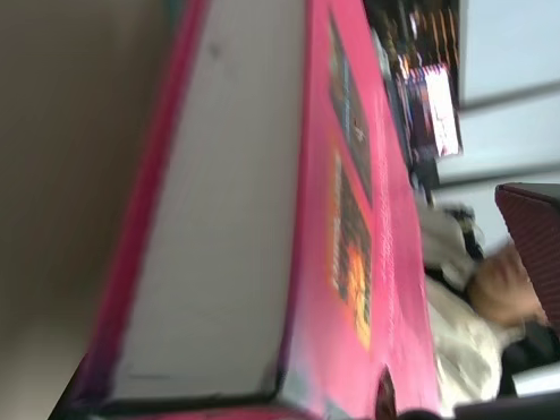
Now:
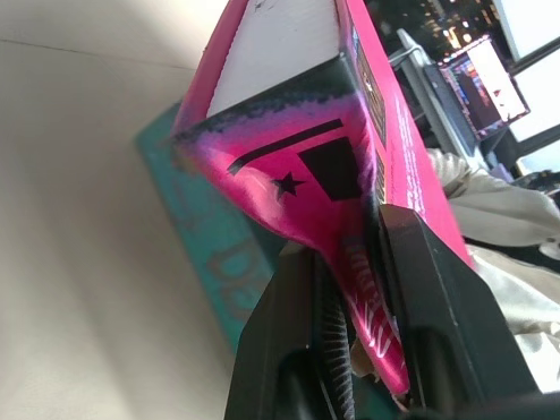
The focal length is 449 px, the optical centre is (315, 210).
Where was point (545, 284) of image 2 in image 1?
[438, 300]
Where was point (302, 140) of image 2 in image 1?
moved
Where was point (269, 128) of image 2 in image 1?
moved
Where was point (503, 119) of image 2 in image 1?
[438, 149]
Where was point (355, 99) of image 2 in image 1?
moved
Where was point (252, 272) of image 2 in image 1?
hidden
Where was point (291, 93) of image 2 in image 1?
moved
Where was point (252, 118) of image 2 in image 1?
moved
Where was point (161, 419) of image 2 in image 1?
hidden
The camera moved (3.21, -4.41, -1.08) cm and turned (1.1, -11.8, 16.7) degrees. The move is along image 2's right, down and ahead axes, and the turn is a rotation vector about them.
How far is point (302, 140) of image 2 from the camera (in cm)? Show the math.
Match in image 1: it moved, so can't triangulate
Depth ≈ 6.8 cm
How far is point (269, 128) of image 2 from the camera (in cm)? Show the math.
Match in image 1: it moved, so can't triangulate
Depth ≈ 6.6 cm
